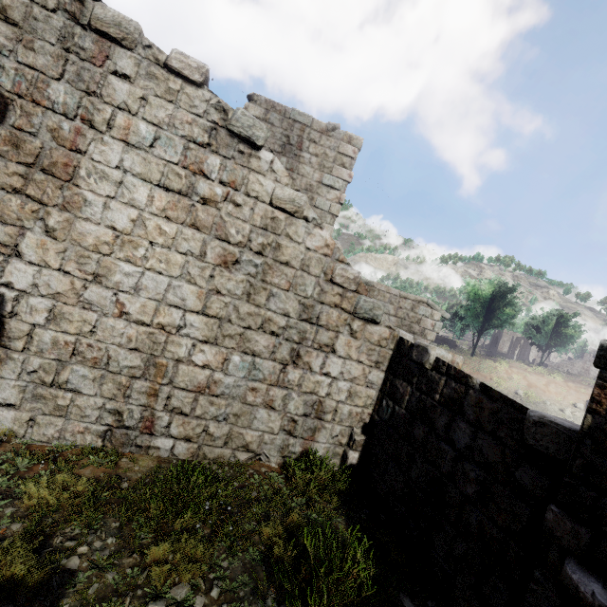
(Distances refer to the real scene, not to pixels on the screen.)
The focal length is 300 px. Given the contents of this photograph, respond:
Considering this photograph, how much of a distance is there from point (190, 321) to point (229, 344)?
0.84 meters

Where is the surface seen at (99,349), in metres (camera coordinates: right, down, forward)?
(-3.51, 0.79, 5.21)

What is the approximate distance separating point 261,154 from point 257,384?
4.43 meters

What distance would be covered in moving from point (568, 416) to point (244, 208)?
155 ft

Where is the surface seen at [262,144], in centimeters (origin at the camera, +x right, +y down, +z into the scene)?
(-76, -294, 562)

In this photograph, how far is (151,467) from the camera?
209 inches

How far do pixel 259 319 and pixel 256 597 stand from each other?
12.9 feet

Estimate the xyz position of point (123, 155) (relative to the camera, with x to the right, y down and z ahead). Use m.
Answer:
(-3.01, -2.48, 5.08)

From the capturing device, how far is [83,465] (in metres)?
4.83

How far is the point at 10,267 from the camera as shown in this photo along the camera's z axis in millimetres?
4766

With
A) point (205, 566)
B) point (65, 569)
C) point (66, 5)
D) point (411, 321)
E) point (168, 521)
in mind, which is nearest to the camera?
point (65, 569)

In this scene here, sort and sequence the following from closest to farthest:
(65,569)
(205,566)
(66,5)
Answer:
1. (65,569)
2. (205,566)
3. (66,5)

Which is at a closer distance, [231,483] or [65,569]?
[65,569]

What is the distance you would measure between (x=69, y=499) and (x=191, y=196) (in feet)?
16.1

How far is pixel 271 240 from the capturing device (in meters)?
5.89

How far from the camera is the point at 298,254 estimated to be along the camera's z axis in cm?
607

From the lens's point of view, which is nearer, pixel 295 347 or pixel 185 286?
pixel 185 286

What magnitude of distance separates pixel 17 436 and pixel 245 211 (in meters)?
5.40

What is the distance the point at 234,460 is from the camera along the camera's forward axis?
605cm

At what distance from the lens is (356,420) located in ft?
22.4

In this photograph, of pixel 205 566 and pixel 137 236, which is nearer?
pixel 205 566

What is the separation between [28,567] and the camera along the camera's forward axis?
321 cm

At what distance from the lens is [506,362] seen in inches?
1657
